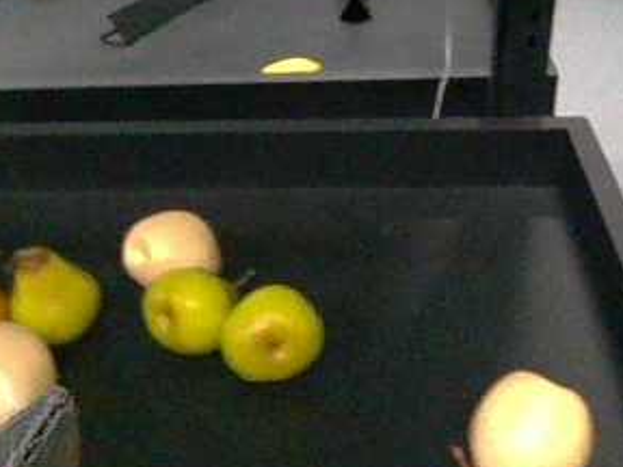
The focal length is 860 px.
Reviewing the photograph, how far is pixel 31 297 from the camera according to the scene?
715mm

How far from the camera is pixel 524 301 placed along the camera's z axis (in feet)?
2.455

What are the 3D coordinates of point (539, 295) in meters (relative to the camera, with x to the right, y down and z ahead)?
(0.203, 0.055, 0.755)

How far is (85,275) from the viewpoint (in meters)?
0.746

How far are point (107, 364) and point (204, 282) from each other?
0.103 metres

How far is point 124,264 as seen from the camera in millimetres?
767

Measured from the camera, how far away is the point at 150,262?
2.437 feet

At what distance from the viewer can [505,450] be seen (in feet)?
1.748

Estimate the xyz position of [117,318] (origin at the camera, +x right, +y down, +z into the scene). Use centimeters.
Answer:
(-16.6, 7.4, 75.4)

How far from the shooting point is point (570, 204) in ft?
2.770

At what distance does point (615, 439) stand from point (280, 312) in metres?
0.259

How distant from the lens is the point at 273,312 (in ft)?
2.155

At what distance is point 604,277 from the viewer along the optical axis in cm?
72.6

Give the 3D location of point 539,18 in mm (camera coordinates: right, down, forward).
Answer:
(230, -217, 856)
